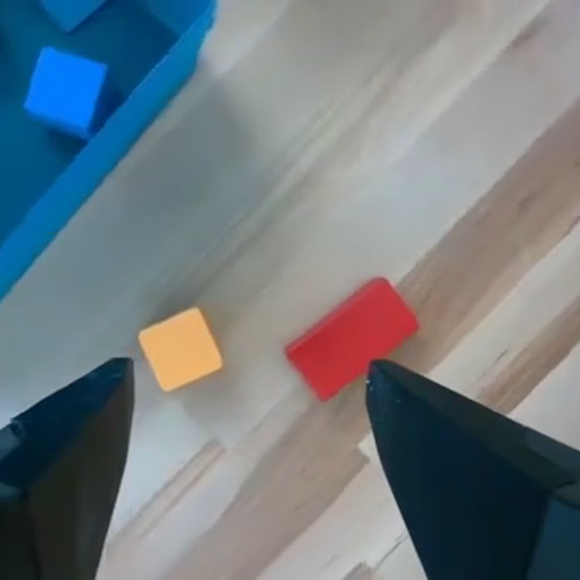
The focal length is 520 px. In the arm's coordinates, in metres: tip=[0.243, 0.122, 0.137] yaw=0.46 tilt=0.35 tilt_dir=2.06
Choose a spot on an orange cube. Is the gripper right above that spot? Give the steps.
Orange cube: at (179, 348)
Where the gripper would land: (238, 333)
Offset right in the image ≈ -0.027 m
Offset up in the image ≈ -0.005 m
Image right, in the arm's axes = (cos(yaw), sin(yaw)) = (cos(0.46), sin(0.46)) = (0.896, 0.444)
Image up, in the arm's axes = (-sin(yaw), cos(yaw)) = (-0.444, 0.896)
Move = offset right × image right + offset up × image up = -0.027 × (0.896, 0.444) + (-0.005) × (-0.444, 0.896) = (-0.022, -0.016) m
Goal = tip + move = (0.243, 0.122) + (-0.022, -0.016) = (0.221, 0.106) m
Length of the move = √((-0.022)² + (-0.016)²) = 0.027 m
Lined up (within 0.02 m)? 0.027 ≥ 0.02, so no
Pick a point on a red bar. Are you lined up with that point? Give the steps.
Red bar: at (353, 337)
Where the gripper would land: (238, 333)
Offset right in the image ≈ 0.054 m
Offset up in the image ≈ -0.001 m
Image right, in the arm's axes = (cos(yaw), sin(yaw)) = (cos(0.46), sin(0.46)) = (0.896, 0.444)
Image up, in the arm's axes = (-sin(yaw), cos(yaw)) = (-0.444, 0.896)
Move = offset right × image right + offset up × image up = 0.054 × (0.896, 0.444) + (-0.001) × (-0.444, 0.896) = (0.049, 0.023) m
Goal = tip + move = (0.243, 0.122) + (0.049, 0.023) = (0.292, 0.145) m
Length of the move = √(0.049² + 0.023²) = 0.054 m
Lined up (within 0.02 m)? 0.054 ≥ 0.02, so no
